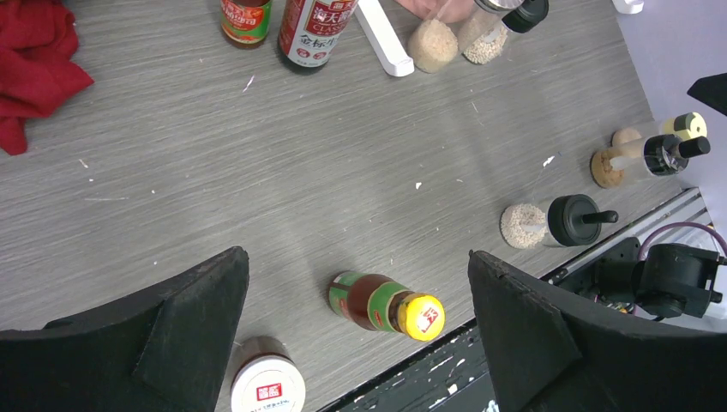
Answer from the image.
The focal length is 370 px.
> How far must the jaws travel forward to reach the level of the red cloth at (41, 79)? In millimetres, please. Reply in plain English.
213 millimetres forward.
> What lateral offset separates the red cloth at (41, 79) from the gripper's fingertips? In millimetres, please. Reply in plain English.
281 millimetres to the left.
